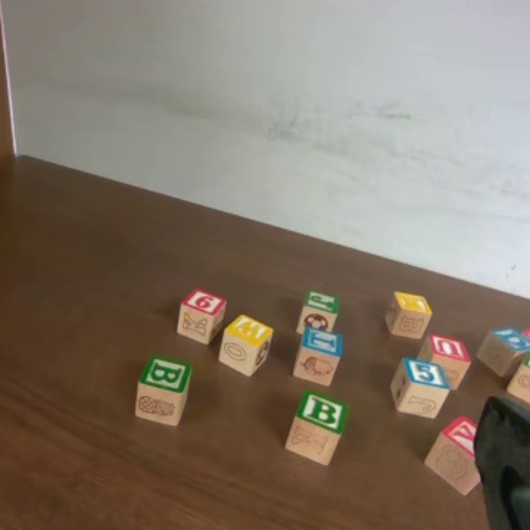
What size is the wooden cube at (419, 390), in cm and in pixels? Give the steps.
True span ≈ 4.0 cm
Edge pixels: (414, 414), (426, 363)
Apparent span = sqrt((426 - 414)^2 + (414 - 363)^2) = 52 px
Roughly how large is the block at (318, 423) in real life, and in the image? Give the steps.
True span ≈ 4.1 cm
Edge pixels: (305, 457), (329, 397)
Apparent span = sqrt((329 - 305)^2 + (457 - 397)^2) = 65 px
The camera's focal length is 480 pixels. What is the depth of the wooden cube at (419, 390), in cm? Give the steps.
Depth = focal length * true span / apparent span = 480 * 4.0 / 52 = 36.9 cm
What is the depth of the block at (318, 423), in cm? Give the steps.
Depth = focal length * true span / apparent span = 480 * 4.1 / 65 = 30.3 cm
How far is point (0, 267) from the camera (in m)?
0.457
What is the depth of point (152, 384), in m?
0.306
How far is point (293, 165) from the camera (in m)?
0.600
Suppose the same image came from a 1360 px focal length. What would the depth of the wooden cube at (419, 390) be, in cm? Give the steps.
Depth = focal length * true span / apparent span = 1360 * 4.0 / 52 = 104.6 cm
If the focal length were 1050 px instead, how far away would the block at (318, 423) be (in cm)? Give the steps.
Depth = focal length * true span / apparent span = 1050 * 4.1 / 65 = 66.2 cm
